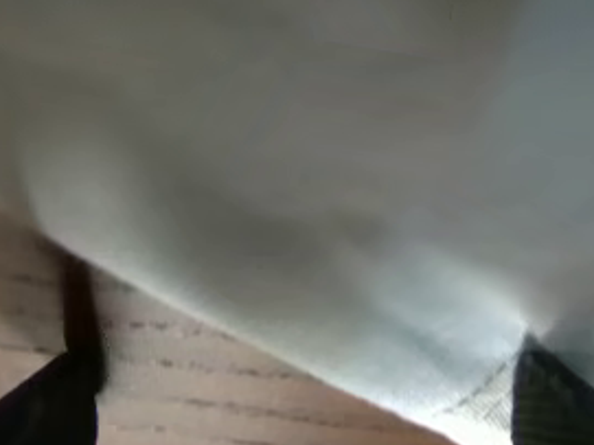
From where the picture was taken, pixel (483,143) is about 7.7 centimetres away.
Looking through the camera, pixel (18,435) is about 7.3 centimetres away.
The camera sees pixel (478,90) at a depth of 7.3 centimetres.
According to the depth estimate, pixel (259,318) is 9.1 centimetres from the camera.
